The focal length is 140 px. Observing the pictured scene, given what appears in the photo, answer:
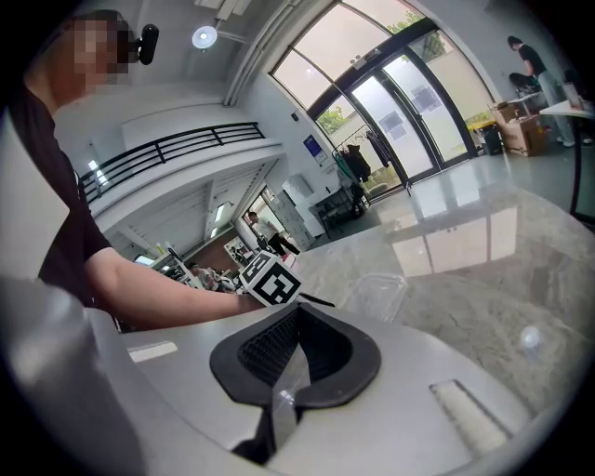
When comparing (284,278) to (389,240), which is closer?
(284,278)

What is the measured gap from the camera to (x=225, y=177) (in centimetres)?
302.4

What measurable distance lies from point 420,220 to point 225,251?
5954mm

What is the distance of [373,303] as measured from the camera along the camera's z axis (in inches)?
9.63

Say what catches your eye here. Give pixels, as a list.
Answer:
- clear container (375, 293)

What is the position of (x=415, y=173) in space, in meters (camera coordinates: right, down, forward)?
(2.326, -1.247, 2.237)

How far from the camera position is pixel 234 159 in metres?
2.402

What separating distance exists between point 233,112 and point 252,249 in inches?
183.71

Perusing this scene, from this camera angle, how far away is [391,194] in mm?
2687

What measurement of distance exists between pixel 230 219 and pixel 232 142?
311.9 cm

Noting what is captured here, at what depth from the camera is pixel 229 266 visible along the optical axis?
16.999 feet

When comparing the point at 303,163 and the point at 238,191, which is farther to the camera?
the point at 238,191

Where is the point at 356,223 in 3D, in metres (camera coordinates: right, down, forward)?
(1.115, -0.223, 2.663)

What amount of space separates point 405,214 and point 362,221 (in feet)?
2.944

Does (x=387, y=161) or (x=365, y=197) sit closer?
(x=387, y=161)

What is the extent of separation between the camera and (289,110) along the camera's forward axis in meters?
2.627

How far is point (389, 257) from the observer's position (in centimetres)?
31.9

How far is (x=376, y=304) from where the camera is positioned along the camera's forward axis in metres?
0.237
